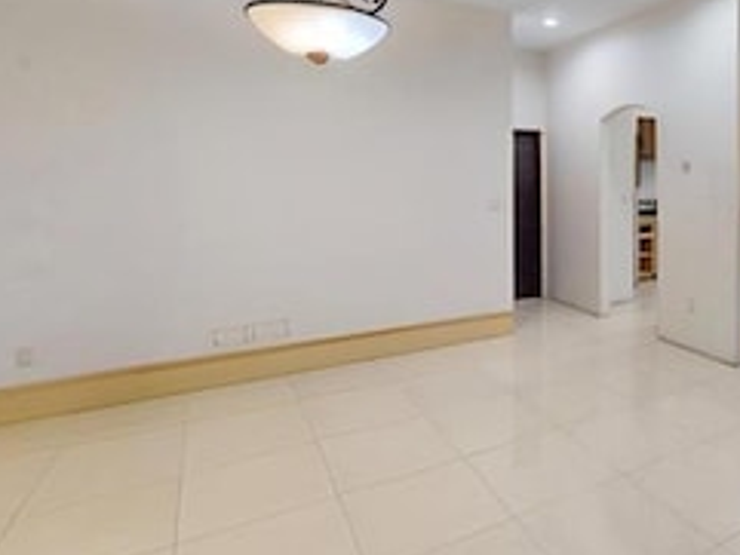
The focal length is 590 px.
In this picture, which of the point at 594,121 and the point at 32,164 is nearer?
the point at 32,164

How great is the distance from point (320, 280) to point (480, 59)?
216 centimetres

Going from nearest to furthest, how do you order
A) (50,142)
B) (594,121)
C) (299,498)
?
(299,498)
(50,142)
(594,121)

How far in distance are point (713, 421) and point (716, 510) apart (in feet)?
2.92

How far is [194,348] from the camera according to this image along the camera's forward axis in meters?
4.57

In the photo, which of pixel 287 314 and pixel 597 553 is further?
pixel 287 314

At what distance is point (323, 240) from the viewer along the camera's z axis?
4683 mm

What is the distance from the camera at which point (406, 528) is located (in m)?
2.62

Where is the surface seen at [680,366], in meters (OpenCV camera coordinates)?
(2.25, 0.67, 3.91)

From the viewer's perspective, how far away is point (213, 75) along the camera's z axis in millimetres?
4320

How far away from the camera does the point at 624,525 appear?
2.31m

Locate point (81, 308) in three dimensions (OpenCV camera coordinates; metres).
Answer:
(-1.52, 0.11, 4.35)

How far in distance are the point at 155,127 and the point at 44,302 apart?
1.17 metres

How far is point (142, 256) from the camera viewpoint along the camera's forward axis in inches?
173

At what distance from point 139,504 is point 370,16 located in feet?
7.66

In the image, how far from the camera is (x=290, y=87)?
174 inches

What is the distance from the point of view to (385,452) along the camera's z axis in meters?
3.33

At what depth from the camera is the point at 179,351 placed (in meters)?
4.54

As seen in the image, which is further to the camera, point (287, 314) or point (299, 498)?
point (287, 314)

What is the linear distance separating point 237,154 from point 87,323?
51.3 inches

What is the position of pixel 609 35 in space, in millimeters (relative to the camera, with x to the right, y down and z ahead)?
(2225, -2271, 4871)

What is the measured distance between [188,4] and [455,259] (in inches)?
101

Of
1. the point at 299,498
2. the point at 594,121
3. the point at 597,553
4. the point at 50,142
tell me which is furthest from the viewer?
the point at 594,121
